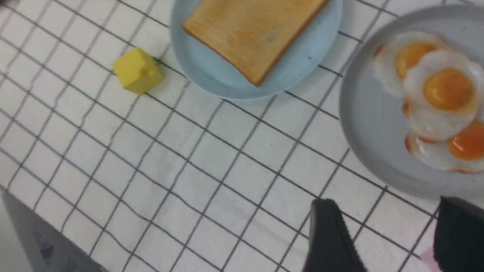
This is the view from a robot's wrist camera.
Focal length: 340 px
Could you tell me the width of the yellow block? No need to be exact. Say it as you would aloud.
Five centimetres
